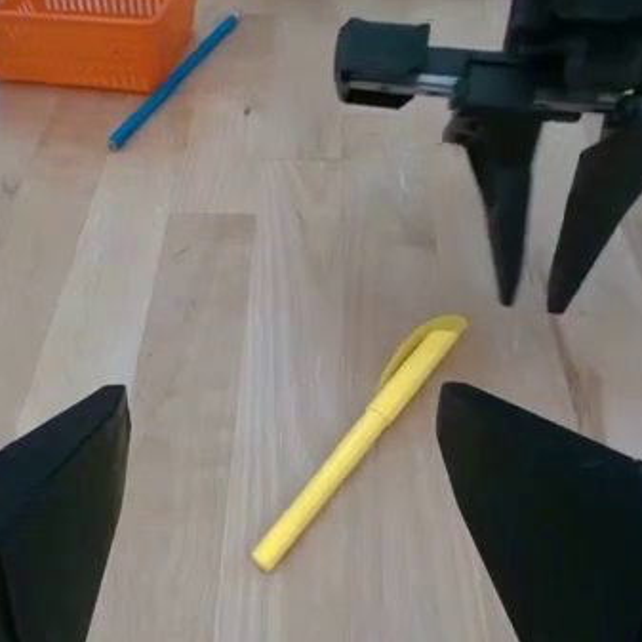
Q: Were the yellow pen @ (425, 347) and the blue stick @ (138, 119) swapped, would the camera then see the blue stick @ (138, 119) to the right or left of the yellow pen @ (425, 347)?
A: Right.
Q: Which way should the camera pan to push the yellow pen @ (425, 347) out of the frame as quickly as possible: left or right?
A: Left.
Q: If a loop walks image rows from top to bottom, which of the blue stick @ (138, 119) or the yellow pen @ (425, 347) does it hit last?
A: The yellow pen.
